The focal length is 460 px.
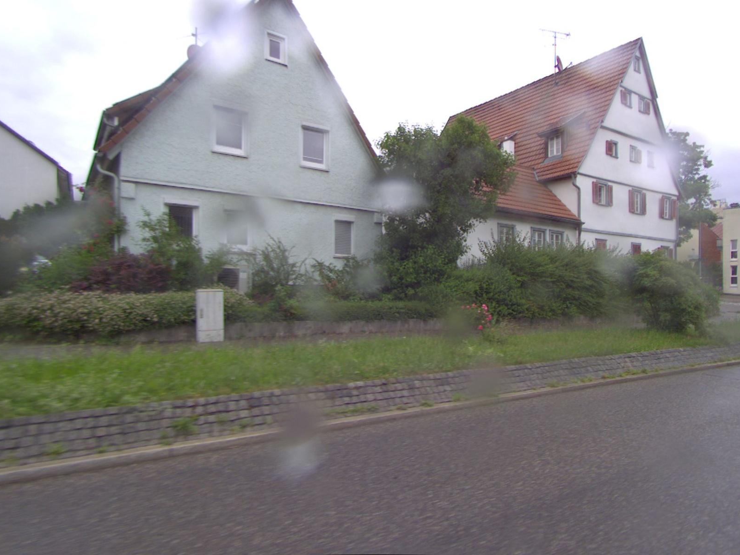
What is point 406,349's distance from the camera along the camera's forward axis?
687cm

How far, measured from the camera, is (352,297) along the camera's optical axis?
11296mm

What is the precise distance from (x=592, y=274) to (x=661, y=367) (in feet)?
25.2

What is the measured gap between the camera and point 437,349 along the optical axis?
7.08 meters

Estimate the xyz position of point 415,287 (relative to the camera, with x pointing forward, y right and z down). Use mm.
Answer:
(12134, 1208, 255)

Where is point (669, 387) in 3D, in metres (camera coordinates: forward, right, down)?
(6.69, 4.46, 1.57)

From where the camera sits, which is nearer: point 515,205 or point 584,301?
point 584,301

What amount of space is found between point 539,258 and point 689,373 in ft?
22.0

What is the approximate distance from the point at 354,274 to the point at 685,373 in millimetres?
7829

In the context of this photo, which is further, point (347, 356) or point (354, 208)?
point (354, 208)

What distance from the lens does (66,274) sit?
29.6 ft

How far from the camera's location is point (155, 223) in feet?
34.3

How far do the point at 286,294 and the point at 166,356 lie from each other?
4.76m

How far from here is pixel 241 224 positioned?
11.9 meters

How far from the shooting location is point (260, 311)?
9634mm

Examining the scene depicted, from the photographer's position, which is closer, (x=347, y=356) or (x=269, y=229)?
(x=347, y=356)

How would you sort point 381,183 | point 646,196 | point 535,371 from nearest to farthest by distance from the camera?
1. point 535,371
2. point 381,183
3. point 646,196

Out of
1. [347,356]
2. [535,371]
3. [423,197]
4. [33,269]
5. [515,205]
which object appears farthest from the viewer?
[515,205]

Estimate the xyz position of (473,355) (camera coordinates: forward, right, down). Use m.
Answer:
(6.73, 1.55, 1.12)

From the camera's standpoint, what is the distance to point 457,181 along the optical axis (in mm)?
13701

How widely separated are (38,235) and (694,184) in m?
33.9

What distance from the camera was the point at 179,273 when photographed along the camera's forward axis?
30.9 ft

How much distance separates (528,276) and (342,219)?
19.3 feet
